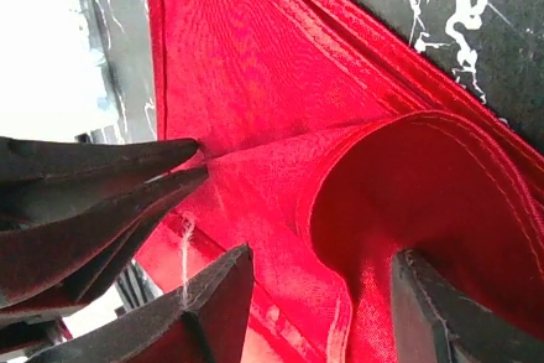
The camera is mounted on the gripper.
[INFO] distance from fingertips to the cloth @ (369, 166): 3.1 cm
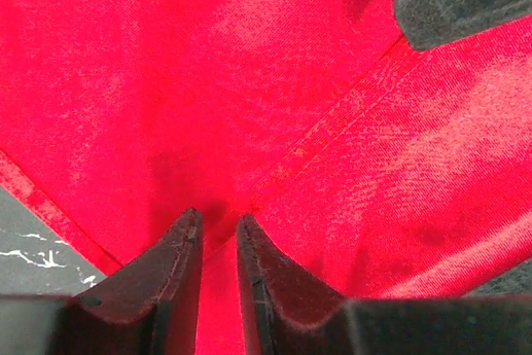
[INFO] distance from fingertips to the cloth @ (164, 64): 5.4 cm
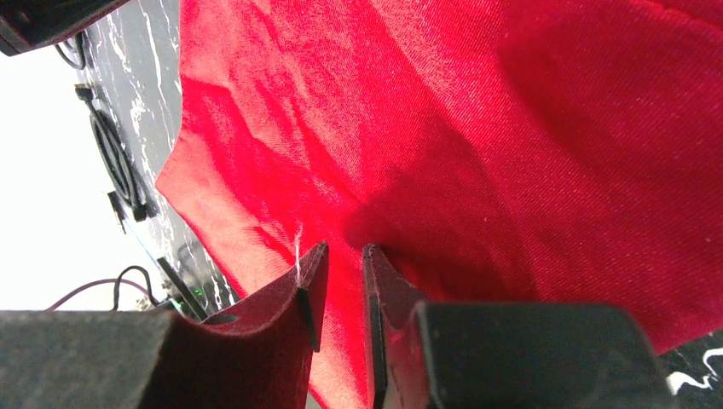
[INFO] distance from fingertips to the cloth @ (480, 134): 7.4 cm
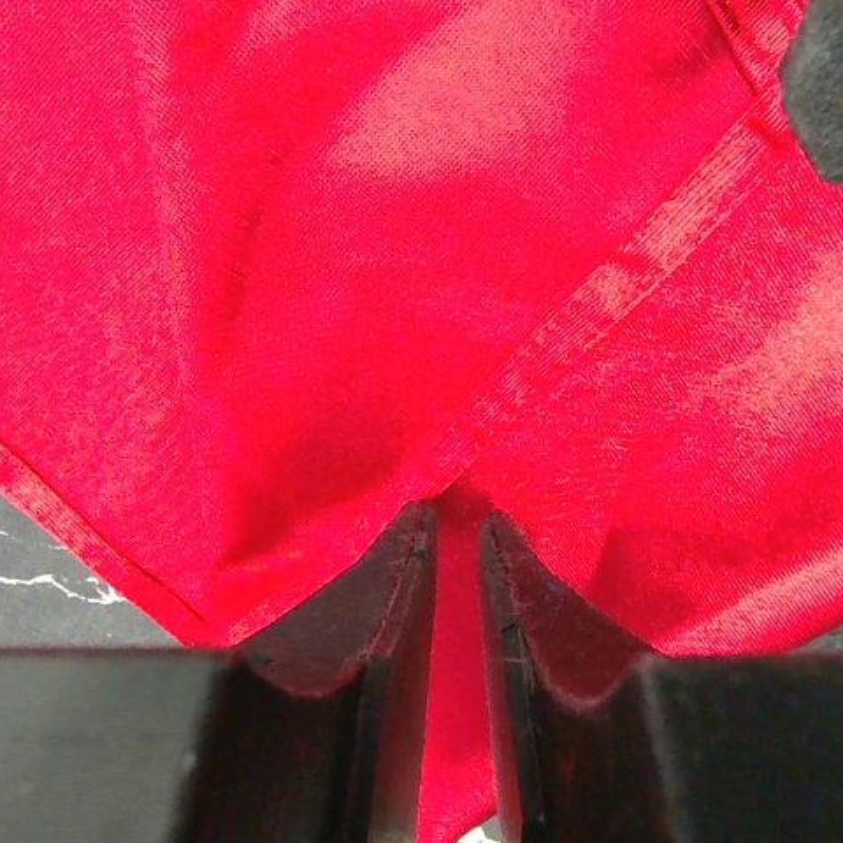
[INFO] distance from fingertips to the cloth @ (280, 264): 5.8 cm
